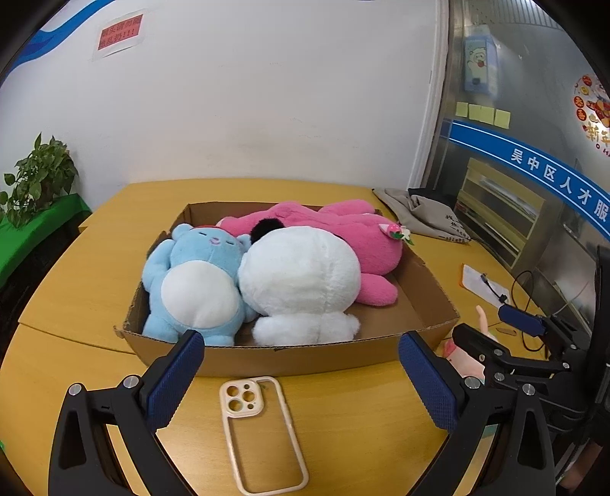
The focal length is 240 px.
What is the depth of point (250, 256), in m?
0.279
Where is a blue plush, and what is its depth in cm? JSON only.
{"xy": [194, 282], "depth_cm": 24.9}
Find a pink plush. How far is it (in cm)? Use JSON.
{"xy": [362, 240], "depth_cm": 39.1}
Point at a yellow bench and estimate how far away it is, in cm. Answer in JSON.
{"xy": [362, 416], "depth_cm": 23.7}
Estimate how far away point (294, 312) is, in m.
0.260
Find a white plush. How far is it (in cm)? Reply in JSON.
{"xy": [300, 278], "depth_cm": 25.1}
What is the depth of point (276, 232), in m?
0.289
